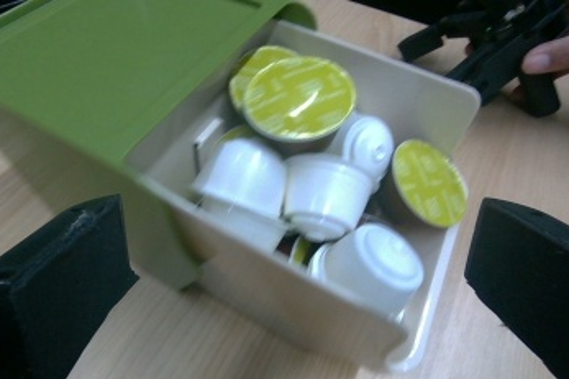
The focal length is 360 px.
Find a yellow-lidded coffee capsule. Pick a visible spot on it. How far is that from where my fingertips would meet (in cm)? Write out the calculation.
Where the fingertips would meet: at (294, 220), depth ≈ 11.4 cm
Yellow-lidded coffee capsule: at (428, 182), depth ≈ 19.7 cm
Forward = object depth − fingertip depth = 19.7 − 11.4 = 8.3 cm
Right of the fingertips ≈ 8.2 cm
Down from the fingertips ≈ -1.5 cm
Total distance = √(forward² + right² + down²) = √(8.3² + 8.2² + (-1.5)²) = 11.8 cm
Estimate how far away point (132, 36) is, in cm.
18.0
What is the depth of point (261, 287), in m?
0.16
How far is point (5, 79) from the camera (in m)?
0.16
